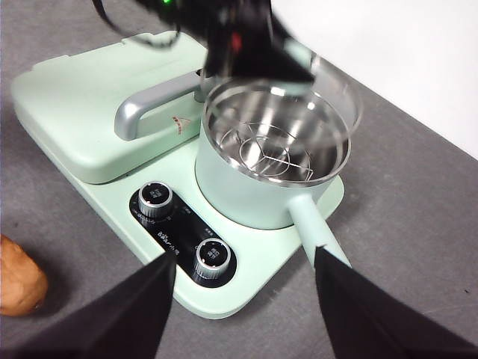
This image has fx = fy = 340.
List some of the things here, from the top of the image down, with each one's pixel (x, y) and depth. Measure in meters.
1. light green cooking appliance: [75, 108], 0.366 m
2. light green saucepan: [268, 151], 0.397 m
3. brown bread roll: [24, 286], 0.289 m

